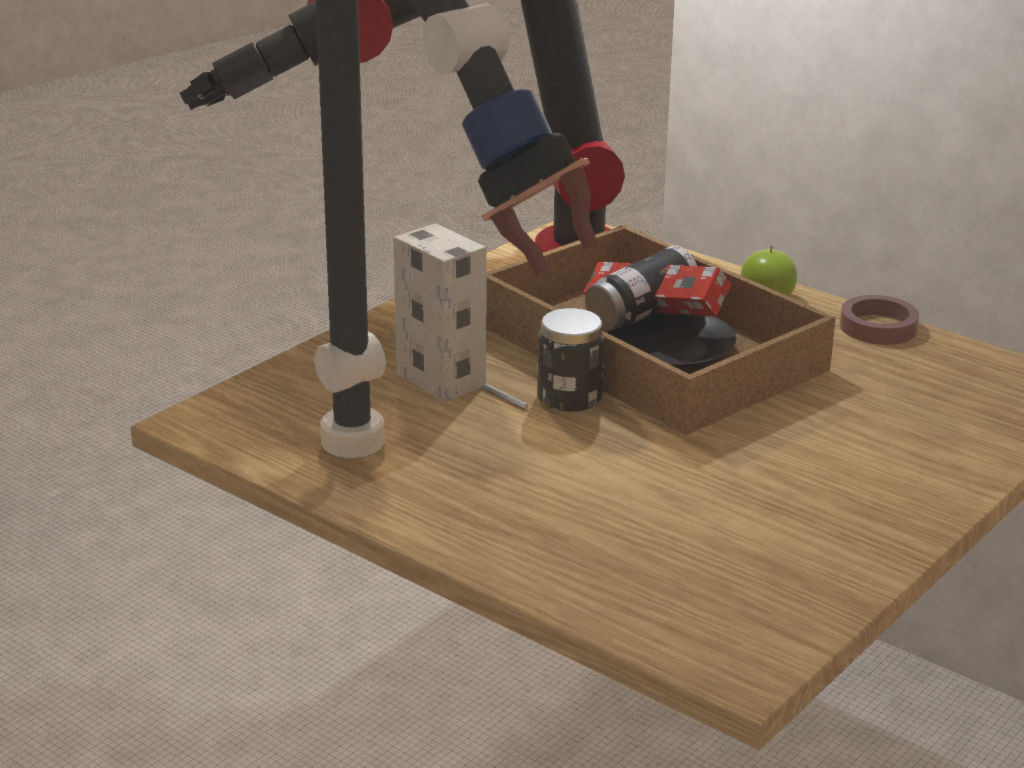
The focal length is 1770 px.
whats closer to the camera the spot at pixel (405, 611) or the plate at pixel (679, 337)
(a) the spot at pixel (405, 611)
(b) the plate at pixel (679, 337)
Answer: (b) the plate at pixel (679, 337)
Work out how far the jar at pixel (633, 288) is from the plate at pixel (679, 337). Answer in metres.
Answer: 0.1 m
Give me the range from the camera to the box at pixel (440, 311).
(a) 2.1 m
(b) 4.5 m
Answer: (a) 2.1 m
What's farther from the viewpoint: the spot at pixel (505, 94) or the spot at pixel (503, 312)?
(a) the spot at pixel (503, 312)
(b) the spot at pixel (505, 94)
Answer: (a) the spot at pixel (503, 312)
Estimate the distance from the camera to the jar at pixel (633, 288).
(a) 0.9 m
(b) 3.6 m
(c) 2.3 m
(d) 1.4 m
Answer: (c) 2.3 m
